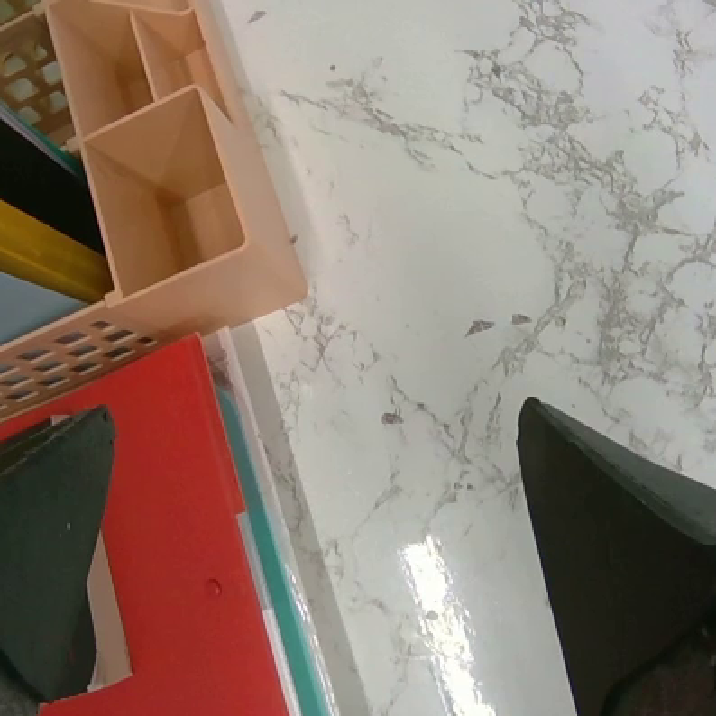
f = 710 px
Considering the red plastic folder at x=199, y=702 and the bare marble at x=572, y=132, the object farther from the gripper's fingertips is the bare marble.
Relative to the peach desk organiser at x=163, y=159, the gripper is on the right.
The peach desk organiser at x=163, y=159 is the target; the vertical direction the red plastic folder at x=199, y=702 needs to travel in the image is up.
